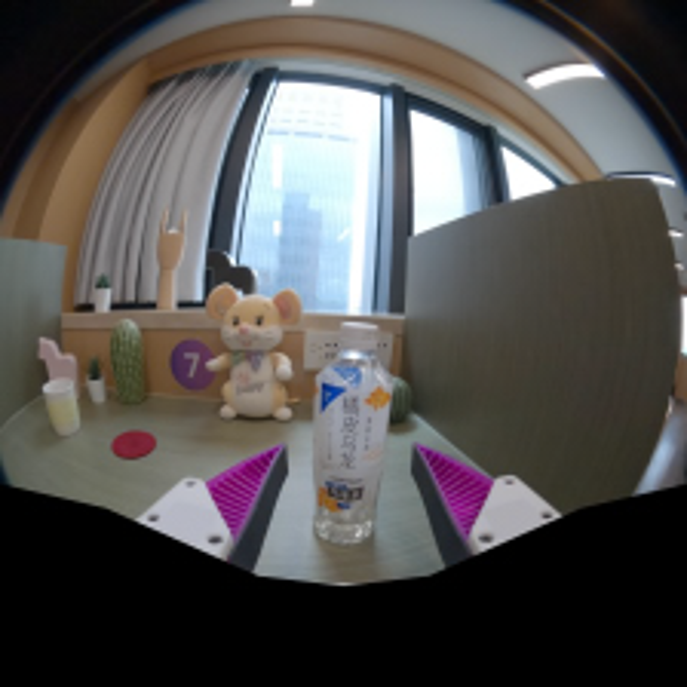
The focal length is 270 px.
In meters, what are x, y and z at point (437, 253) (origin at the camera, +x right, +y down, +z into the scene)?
(0.179, -0.173, 0.477)

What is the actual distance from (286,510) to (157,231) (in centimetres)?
93.5

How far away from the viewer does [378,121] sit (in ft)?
3.776

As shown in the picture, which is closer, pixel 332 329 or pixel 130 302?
pixel 332 329

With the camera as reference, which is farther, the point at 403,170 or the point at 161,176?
the point at 403,170

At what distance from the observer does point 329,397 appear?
0.198 m

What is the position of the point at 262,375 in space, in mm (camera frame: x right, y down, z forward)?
(-153, 62, 485)

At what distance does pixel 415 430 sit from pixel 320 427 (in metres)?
0.332

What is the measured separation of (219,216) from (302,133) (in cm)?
64.0

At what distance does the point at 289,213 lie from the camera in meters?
1.123

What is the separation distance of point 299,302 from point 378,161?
1183 millimetres

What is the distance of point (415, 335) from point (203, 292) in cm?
81.4

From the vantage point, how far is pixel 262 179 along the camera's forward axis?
1.050 m

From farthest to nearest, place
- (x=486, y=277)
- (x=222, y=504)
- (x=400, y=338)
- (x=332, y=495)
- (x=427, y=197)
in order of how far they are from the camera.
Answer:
(x=427, y=197) > (x=400, y=338) > (x=486, y=277) > (x=332, y=495) > (x=222, y=504)

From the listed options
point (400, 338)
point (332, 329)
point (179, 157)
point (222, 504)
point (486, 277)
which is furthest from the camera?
point (179, 157)

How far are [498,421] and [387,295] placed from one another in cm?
92.2

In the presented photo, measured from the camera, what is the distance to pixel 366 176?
120.0 cm

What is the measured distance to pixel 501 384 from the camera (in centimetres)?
31.9

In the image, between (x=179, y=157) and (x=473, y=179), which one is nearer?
(x=179, y=157)

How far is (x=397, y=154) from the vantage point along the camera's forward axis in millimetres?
1072

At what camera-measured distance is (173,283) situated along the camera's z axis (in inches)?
23.11

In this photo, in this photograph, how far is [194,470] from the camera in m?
0.296

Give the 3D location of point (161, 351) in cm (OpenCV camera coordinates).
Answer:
(-42.5, 2.0, 51.7)
